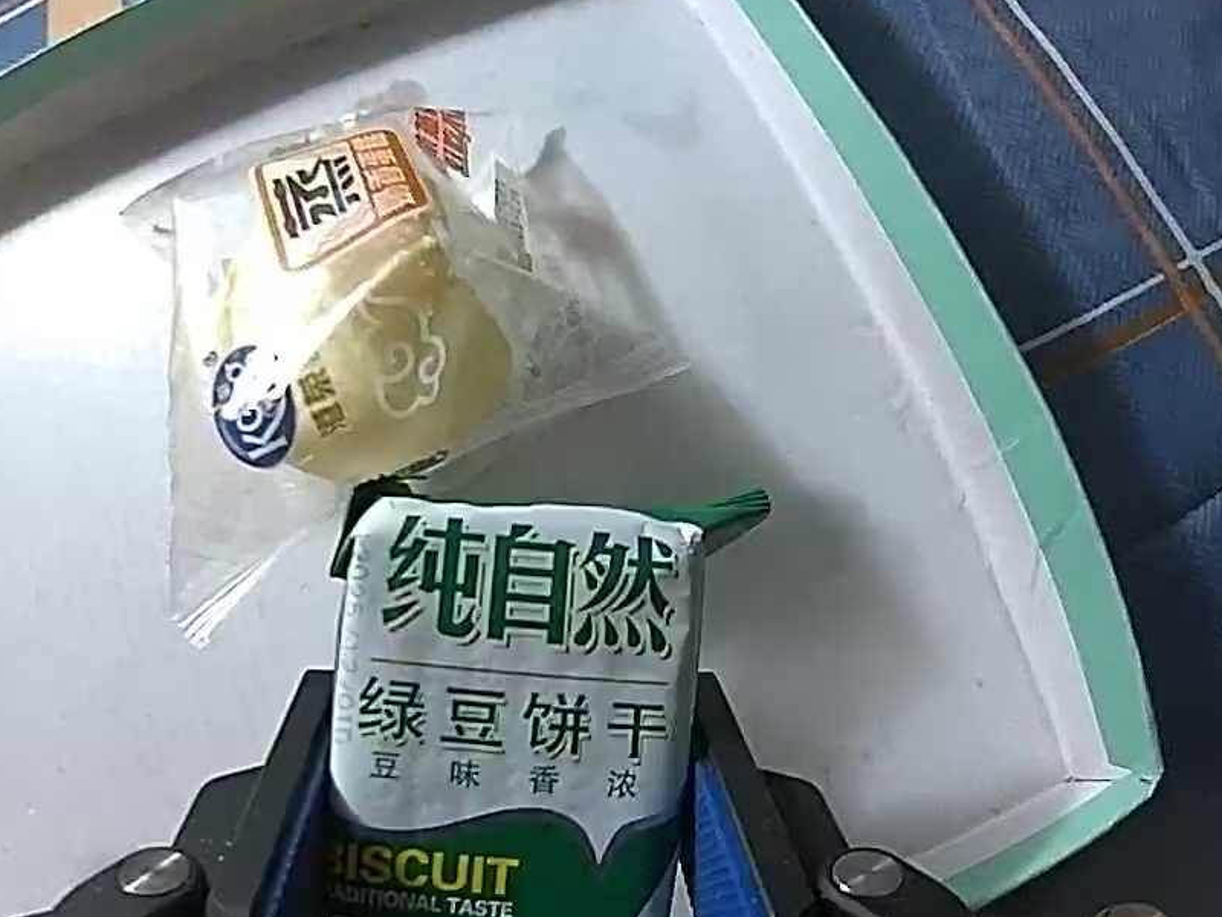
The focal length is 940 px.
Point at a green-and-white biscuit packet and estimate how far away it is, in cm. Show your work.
Position in the image: (520, 651)
Endpoints: (332, 742), (689, 759)
Apparent size = sqrt((689 - 332)^2 + (759 - 742)^2) = 357 px
Real size ≈ 3.9 cm
Depth = focal length * real size / apparent size = 940 * 3.9 / 357 = 10.3 cm
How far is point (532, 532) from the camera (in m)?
0.103
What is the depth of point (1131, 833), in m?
0.136
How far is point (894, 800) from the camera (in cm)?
14.7
